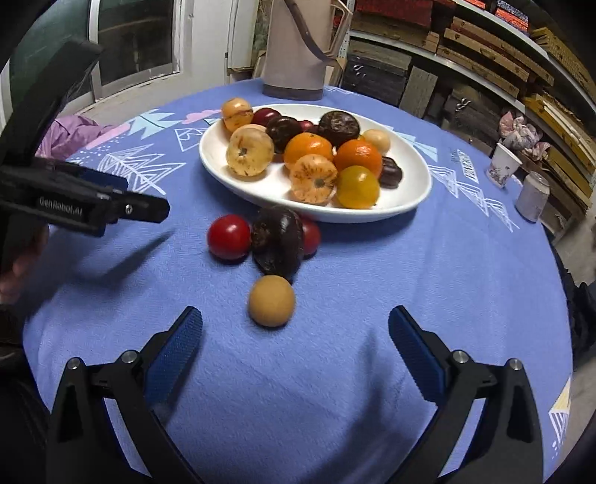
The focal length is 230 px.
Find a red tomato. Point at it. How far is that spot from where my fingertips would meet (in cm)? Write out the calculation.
Where the fingertips would meet: at (296, 308), depth ≈ 12.9 cm
Red tomato: at (228, 236), depth ≈ 14.0 cm
Ahead = object depth - fingertip depth = 14.0 - 12.9 = 1.1 cm
Right of the fingertips ≈ -4.2 cm
Down from the fingertips ≈ -4.2 cm
Distance = √(ahead² + right² + down²) = √(1.1² + (-4.2)² + (-4.2)²) = 6.0 cm
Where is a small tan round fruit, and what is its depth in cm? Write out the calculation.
Pixel: (271, 301)
Opposite edges: (267, 327), (277, 275)
Size in pixels = √((277 - 267)² + (327 - 275)²) = 53 px
True size ≈ 2.9 cm
Distance from the camera = focal length · true size / size in pixels = 230 · 2.9 / 53 = 12.6 cm
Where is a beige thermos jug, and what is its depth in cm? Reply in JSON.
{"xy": [298, 48], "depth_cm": 36.3}
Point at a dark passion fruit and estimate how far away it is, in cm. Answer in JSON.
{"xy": [278, 240], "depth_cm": 13.1}
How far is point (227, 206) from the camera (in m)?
0.193
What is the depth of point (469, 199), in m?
0.266
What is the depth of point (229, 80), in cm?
125.6
